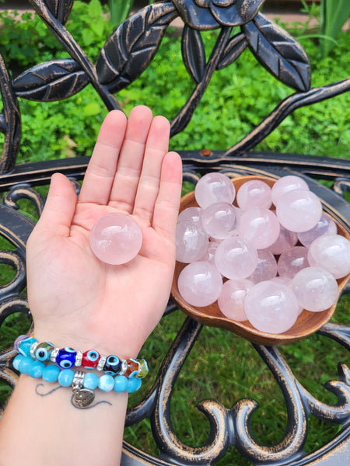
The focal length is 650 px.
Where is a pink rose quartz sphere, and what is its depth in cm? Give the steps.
Pixel: (271, 307)
Endpoints: (250, 290), (293, 324)
Size in the image = sqrt((293 - 250)^2 + (324 - 290)^2) = 55 px
Real size ≈ 4.0 cm
Distance from the camera = focal length * real size / size in the image = 650 * 4.0 / 55 = 47.3 cm
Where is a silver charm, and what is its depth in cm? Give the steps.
Pixel: (81, 392)
Endpoints: (77, 370), (85, 407)
Size in the image = sqrt((85 - 77)^2 + (407 - 370)^2) = 38 px
Real size ≈ 2.5 cm
Distance from the camera = focal length * real size / size in the image = 650 * 2.5 / 38 = 42.8 cm
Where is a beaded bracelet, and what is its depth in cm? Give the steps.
Pixel: (79, 358)
Endpoints: (14, 344), (148, 370)
Size in the image = sqrt((148 - 14)^2 + (370 - 344)^2) = 136 px
Real size ≈ 9.1 cm
Distance from the camera = focal length * real size / size in the image = 650 * 9.1 / 136 = 43.5 cm
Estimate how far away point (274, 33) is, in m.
0.52
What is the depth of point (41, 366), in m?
0.44
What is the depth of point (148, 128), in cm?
51.7
